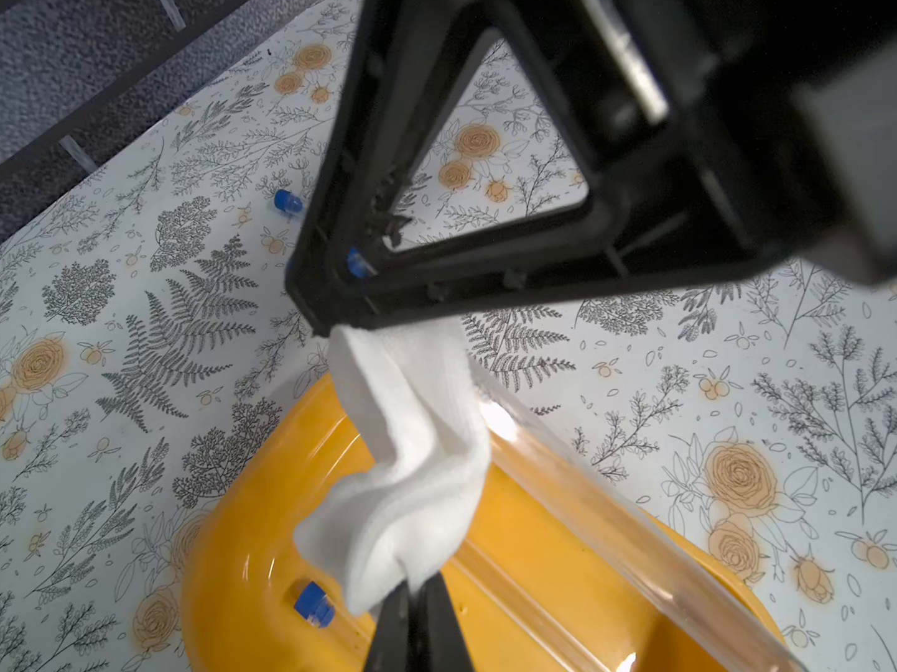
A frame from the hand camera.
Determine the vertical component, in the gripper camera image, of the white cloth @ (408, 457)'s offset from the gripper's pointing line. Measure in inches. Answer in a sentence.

That's 1 in up, gripper frame.

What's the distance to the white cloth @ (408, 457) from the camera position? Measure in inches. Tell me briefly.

Estimated at 4 in.

